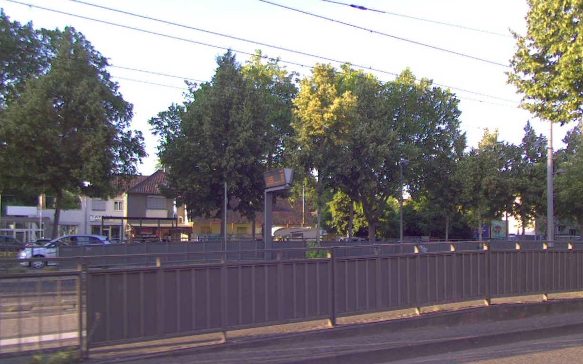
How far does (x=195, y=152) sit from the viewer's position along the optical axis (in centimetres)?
3012

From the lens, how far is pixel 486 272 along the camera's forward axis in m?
7.13

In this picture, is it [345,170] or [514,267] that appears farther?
[345,170]

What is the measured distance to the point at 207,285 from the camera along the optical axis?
201 inches

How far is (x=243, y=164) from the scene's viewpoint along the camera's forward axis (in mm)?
29345

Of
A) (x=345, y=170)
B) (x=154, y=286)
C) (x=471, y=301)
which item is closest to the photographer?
(x=154, y=286)

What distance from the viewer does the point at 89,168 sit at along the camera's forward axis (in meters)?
24.4

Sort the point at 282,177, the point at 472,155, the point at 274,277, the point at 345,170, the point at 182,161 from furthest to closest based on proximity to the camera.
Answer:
the point at 345,170
the point at 182,161
the point at 472,155
the point at 282,177
the point at 274,277

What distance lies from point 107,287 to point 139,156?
114 ft

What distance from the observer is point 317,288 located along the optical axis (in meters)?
5.77

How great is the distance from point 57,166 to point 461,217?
54.3m

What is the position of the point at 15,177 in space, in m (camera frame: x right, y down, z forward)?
(-14.48, -0.19, 25.05)

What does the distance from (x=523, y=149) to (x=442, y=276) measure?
4240 centimetres

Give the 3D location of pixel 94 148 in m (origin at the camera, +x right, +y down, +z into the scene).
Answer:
(-10.10, -1.59, 24.46)

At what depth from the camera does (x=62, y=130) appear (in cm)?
2760

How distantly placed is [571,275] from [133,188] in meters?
51.5

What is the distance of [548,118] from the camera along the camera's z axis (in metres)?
10.5

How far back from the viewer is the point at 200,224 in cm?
5470

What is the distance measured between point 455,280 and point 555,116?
5389mm

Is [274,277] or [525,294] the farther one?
[525,294]

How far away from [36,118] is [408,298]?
2531 centimetres

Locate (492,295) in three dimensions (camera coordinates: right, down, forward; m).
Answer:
(3.21, 1.73, 7.30)

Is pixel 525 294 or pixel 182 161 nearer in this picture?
pixel 525 294
